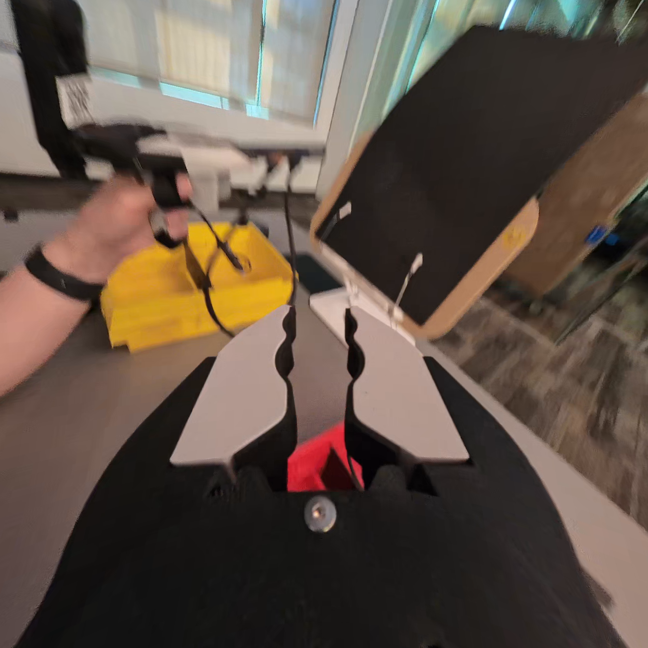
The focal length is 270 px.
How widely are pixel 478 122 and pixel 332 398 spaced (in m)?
0.471

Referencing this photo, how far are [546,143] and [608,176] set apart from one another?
8.797ft

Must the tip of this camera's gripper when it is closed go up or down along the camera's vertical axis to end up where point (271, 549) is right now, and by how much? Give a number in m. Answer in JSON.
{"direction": "down", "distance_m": 0.045}

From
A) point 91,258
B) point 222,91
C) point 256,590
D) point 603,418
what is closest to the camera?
point 256,590

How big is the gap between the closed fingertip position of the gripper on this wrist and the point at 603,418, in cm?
250.4

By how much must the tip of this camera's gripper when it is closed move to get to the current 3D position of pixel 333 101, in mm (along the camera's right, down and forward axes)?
(114, -2511, 2925)

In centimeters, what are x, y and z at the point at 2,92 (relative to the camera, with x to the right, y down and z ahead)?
(-207.7, -149.4, 175.8)

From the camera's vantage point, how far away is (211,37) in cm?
220.9

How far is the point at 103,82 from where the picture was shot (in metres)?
1.987

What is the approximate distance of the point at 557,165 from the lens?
33.3 cm

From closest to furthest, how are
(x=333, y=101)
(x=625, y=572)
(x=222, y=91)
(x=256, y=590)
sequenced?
(x=256, y=590) < (x=625, y=572) < (x=222, y=91) < (x=333, y=101)

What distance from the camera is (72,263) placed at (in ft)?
0.887

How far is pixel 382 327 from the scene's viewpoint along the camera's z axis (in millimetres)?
110

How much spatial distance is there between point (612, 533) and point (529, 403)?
1.535 meters

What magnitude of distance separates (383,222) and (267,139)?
3134 millimetres

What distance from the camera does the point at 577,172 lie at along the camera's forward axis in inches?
85.25

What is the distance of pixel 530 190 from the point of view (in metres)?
0.343

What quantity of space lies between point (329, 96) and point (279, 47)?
2.245ft

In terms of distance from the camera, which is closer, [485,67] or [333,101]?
[485,67]

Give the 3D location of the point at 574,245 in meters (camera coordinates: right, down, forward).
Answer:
(2.101, -0.661, 2.280)

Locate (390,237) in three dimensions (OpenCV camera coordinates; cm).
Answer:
(11.1, -14.4, 45.1)

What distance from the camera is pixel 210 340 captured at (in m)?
0.472

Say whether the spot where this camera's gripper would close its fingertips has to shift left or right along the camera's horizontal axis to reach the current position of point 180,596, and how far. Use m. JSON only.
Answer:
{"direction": "left", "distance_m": 0.020}

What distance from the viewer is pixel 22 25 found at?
0.187 m

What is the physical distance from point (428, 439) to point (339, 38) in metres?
3.905

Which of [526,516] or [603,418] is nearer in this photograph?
[526,516]

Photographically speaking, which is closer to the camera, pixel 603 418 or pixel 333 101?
pixel 603 418
